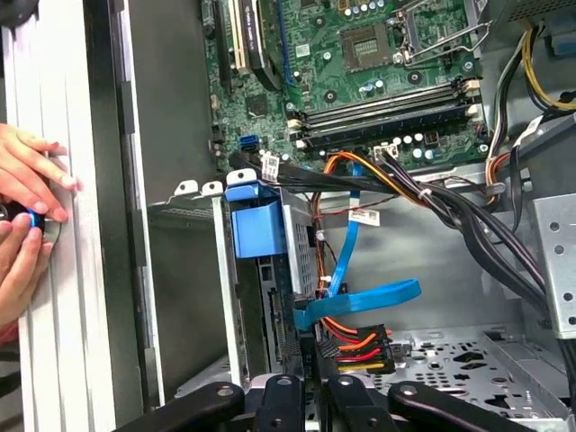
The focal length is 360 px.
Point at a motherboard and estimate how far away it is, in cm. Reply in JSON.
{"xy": [315, 78], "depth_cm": 33.8}
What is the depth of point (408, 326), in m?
0.323
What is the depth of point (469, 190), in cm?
30.7
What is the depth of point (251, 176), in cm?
19.5
